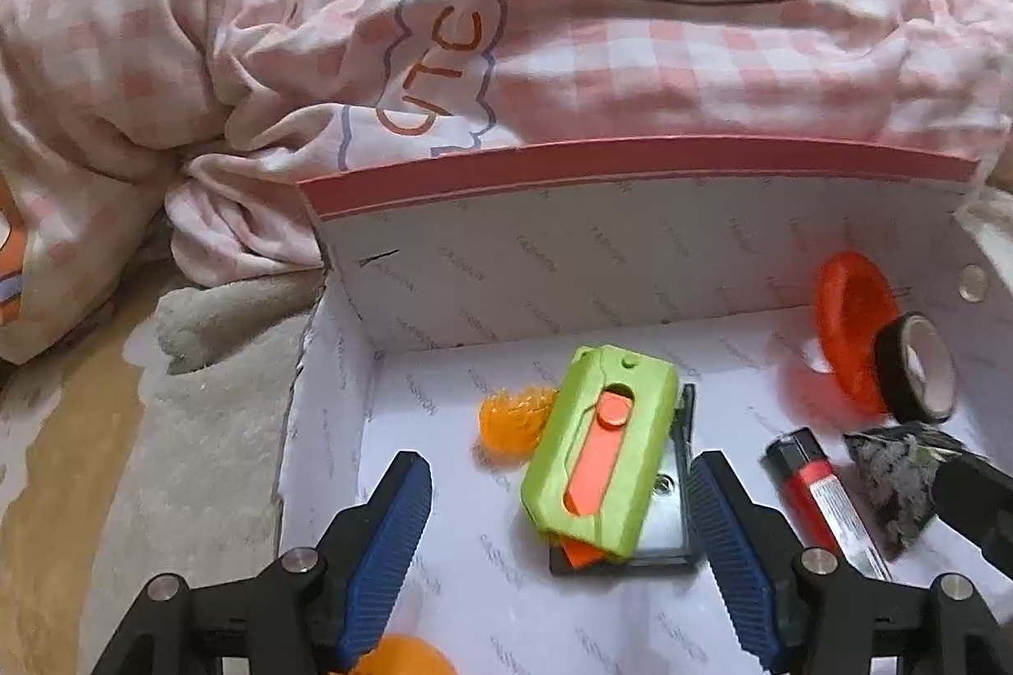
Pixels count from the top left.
[request] Edge to edge, how wide is the green-orange toy?
[reply] 38 millimeters.
